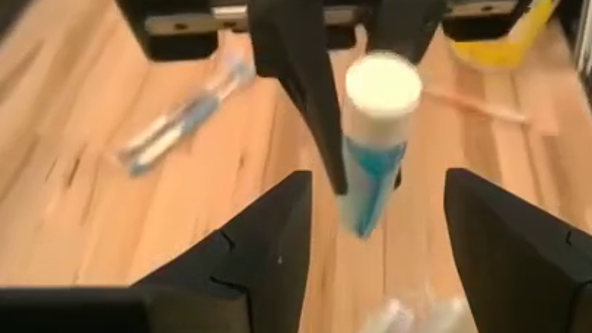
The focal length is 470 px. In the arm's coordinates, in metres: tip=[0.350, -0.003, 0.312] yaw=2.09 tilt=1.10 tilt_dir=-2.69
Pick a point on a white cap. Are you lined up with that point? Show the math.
White cap: pixel (382, 78)
Where the gripper would land if lowered straight down: below the picture
Gap right in the picture ≈ 0.003 m
Gap up in the picture ≈ 0.039 m
Picture right, in the arm's axes = (cos(yaw), sin(yaw)) = (cos(2.09), sin(2.09)) = (-0.496, 0.868)
Picture up, in the arm's axes = (-sin(yaw), cos(yaw)) = (-0.868, -0.496)
Move = gap right × picture right + gap up × picture up = 0.003 × (-0.496, 0.868) + 0.039 × (-0.868, -0.496) = (-0.035, -0.017) m
Goal = tip + move = (0.350, -0.003) + (-0.035, -0.017) = (0.315, -0.020) m
Distance to move = √((-0.035)² + (-0.017)²) = 0.039 m
Lined up (within 0.02 m)? 0.039 ≥ 0.02, so no
